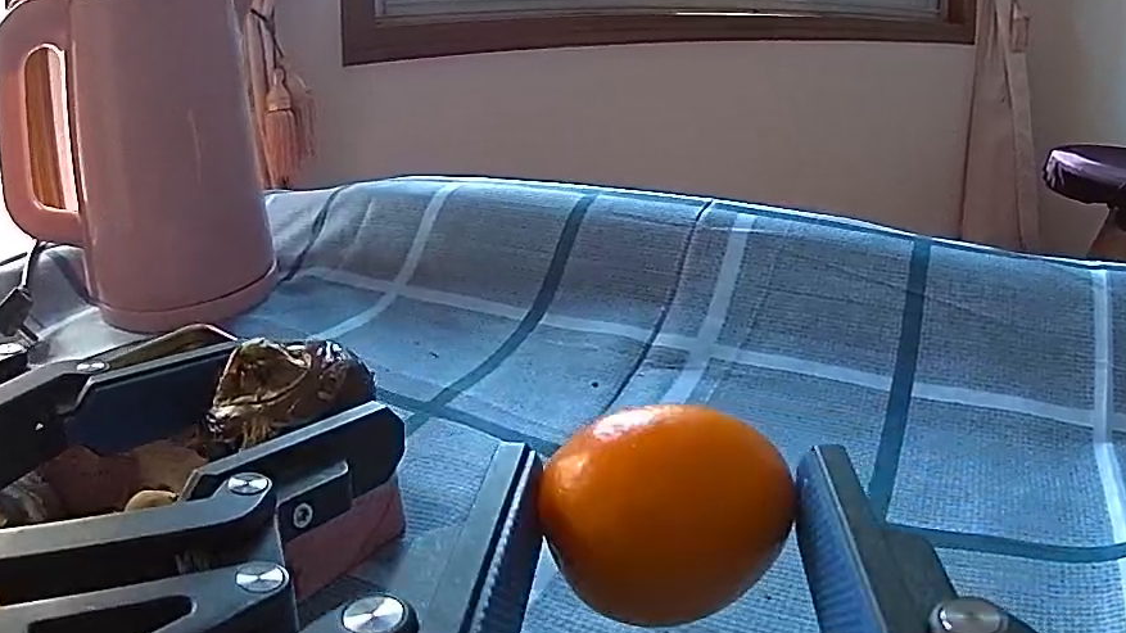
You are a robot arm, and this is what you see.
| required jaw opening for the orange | 0.036 m. |
